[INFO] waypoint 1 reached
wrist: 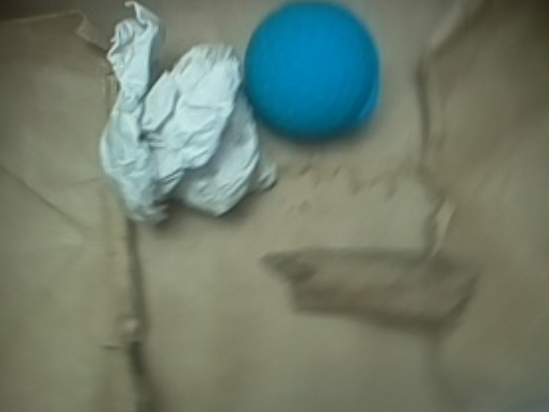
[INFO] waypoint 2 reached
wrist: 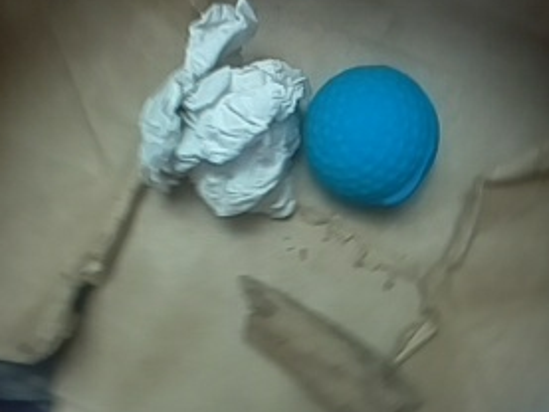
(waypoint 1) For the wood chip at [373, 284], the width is 2.2 cm.
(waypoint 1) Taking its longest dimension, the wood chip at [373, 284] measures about 5.6 cm.
